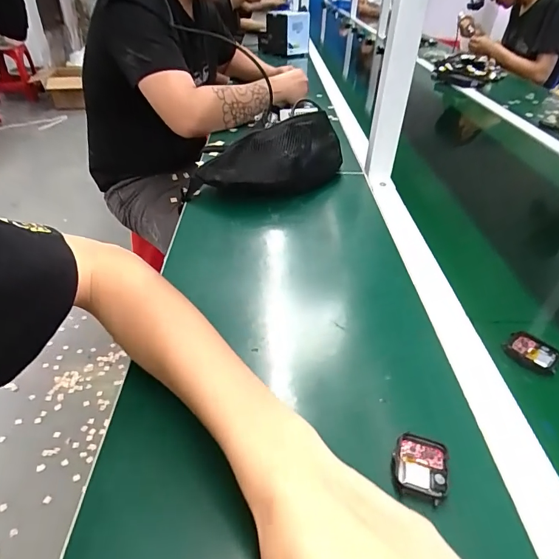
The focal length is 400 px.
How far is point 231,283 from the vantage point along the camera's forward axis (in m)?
0.472

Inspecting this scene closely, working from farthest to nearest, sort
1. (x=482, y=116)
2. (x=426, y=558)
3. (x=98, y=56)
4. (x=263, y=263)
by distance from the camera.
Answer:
(x=482, y=116) → (x=98, y=56) → (x=263, y=263) → (x=426, y=558)

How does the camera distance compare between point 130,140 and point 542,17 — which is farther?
point 542,17

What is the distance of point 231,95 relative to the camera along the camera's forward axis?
918mm

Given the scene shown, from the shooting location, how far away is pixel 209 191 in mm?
631

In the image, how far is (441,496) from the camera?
0.275 meters

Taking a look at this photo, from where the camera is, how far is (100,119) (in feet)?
3.467

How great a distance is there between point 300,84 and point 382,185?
0.479 metres

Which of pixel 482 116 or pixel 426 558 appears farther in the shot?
pixel 482 116

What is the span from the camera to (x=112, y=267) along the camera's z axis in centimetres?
34.9

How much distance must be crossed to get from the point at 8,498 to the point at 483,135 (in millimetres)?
2250

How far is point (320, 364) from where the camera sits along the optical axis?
691 millimetres

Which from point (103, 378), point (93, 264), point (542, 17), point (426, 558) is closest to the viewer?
point (426, 558)

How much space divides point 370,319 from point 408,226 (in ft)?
0.686

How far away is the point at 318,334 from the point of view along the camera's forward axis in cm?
67.4

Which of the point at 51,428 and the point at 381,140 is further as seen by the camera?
the point at 51,428

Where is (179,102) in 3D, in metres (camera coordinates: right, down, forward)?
(-0.212, -0.375, 0.854)

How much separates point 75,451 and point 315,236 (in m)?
0.921

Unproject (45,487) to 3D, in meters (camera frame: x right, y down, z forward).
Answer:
(-0.580, 0.515, 0.996)

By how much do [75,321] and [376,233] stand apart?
47.71 inches

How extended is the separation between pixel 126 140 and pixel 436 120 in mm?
1563

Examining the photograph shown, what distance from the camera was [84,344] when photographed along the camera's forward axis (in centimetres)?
136.4

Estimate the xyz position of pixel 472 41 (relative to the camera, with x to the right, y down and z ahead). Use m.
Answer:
(0.809, -1.000, 1.687)
